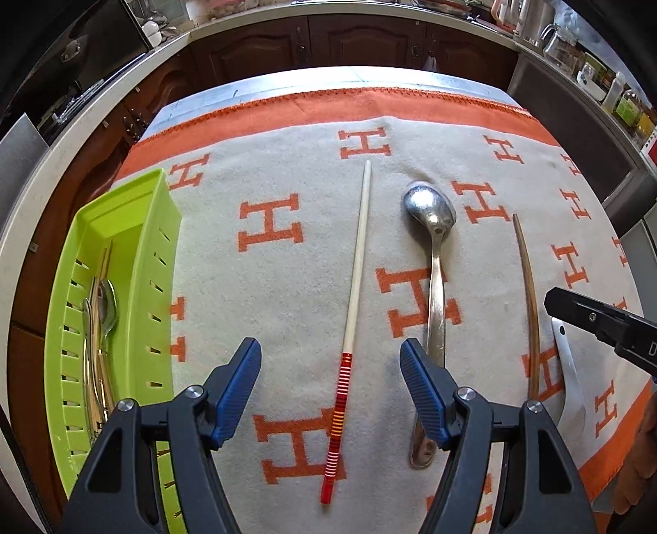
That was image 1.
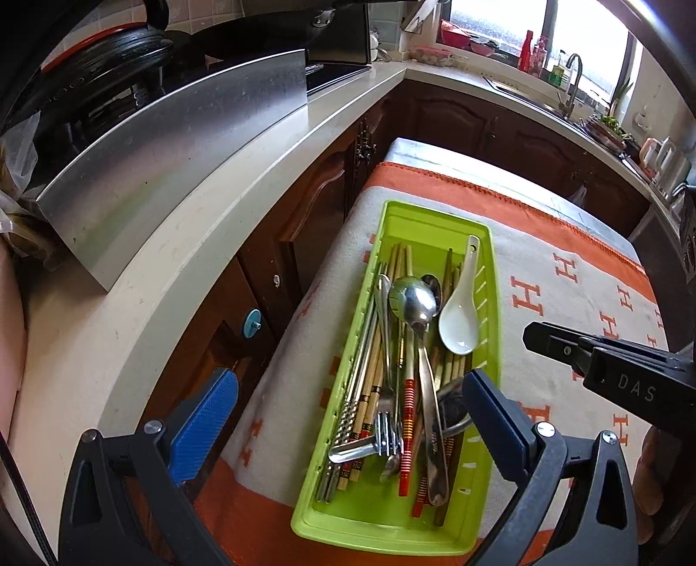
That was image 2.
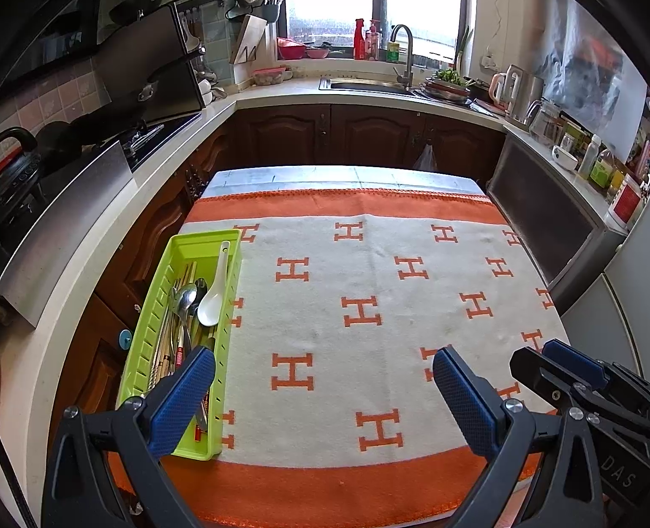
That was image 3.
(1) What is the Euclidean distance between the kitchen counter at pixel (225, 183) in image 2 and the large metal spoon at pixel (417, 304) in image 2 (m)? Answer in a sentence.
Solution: The real-world distance between the kitchen counter at pixel (225, 183) in image 2 and the large metal spoon at pixel (417, 304) in image 2 is approximately 0.193 m.
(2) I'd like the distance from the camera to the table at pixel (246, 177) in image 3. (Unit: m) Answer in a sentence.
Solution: The table at pixel (246, 177) in image 3 sits 0.552 m from the camera.
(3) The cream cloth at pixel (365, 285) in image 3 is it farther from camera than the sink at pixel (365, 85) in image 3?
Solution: no
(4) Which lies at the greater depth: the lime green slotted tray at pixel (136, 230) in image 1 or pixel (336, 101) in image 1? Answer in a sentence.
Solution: Seen from the camera, of the lime green slotted tray at pixel (136, 230) in image 1 and pixel (336, 101) in image 1 the further one is pixel (336, 101) in image 1.
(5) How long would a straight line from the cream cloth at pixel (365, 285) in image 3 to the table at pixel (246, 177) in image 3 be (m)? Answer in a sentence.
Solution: Measured point to point, the cream cloth at pixel (365, 285) in image 3 and the table at pixel (246, 177) in image 3 are 0.382 m apart.
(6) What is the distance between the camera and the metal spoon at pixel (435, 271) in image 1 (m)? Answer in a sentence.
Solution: The z-distance from the camera to the metal spoon at pixel (435, 271) in image 1 is 0.146 m.
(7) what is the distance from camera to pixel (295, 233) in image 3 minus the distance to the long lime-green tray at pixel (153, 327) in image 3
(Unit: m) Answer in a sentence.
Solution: Pixel (295, 233) in image 3 is more remote from the camera than the long lime-green tray at pixel (153, 327) in image 3 by 0.145 m.
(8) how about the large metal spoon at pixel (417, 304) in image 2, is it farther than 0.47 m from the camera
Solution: no
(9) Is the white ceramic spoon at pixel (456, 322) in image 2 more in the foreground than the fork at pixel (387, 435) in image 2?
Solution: no
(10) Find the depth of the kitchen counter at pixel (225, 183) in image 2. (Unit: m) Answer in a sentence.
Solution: Measured from the camera, the kitchen counter at pixel (225, 183) in image 2 is 0.194 m away.
